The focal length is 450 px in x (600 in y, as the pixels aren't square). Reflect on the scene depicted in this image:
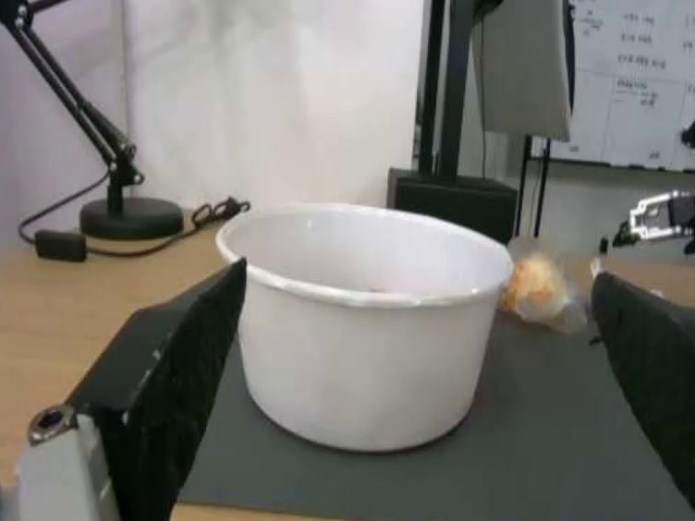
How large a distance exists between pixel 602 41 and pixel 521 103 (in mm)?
1133

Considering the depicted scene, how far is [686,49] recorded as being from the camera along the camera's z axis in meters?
2.513

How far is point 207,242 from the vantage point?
699mm

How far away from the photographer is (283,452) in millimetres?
295

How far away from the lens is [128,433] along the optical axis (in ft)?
0.266

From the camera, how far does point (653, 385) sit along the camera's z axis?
96 millimetres

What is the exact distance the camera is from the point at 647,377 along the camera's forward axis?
0.099 meters

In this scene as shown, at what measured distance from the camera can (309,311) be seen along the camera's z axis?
0.857 ft

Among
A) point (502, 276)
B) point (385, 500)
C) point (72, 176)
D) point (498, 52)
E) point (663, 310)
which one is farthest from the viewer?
point (498, 52)

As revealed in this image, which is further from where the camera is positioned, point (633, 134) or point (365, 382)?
point (633, 134)

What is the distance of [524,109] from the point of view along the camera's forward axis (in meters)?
1.855

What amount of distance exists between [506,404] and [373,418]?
0.456ft

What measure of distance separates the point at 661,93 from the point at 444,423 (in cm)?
303.9

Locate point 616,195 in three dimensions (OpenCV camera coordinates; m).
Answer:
(1.835, -0.335, 2.910)

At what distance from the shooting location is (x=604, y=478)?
0.285m

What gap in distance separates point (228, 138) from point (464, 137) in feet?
7.332

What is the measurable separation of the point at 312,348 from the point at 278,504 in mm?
70

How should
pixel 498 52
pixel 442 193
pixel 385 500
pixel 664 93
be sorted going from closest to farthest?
pixel 385 500 → pixel 442 193 → pixel 498 52 → pixel 664 93

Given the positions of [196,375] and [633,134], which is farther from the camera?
[633,134]

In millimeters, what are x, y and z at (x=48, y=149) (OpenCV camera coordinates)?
(-533, -149, 848)

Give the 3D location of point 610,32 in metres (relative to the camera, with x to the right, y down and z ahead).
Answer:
(1.539, -1.001, 2.529)

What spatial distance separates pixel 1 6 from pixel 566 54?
171.0cm
